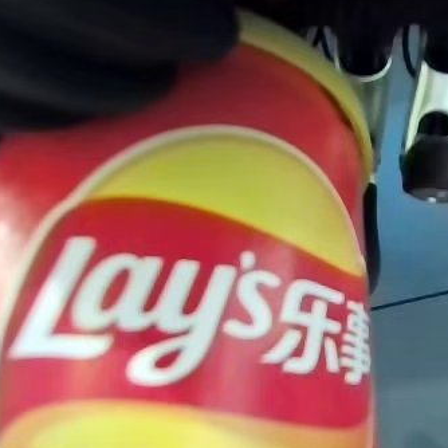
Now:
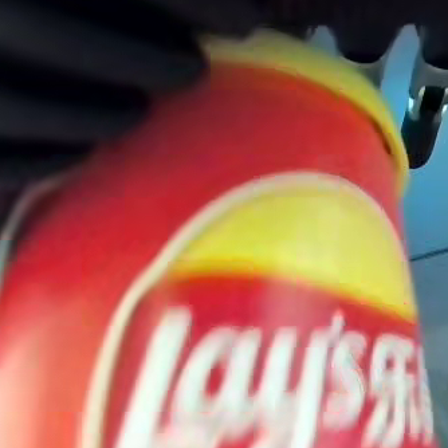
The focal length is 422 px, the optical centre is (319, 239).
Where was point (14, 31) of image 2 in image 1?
on the gripper
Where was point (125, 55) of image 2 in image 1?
on the gripper
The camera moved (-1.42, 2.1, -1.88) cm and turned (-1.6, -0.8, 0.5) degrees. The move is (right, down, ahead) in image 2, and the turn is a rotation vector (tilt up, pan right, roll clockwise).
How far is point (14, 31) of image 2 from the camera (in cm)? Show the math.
Match in image 1: it moves with the camera, so can't triangulate
Depth by eye ≈ 4.5 cm
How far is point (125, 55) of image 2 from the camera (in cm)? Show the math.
Match in image 1: it moves with the camera, so can't triangulate
Depth by eye ≈ 5.3 cm
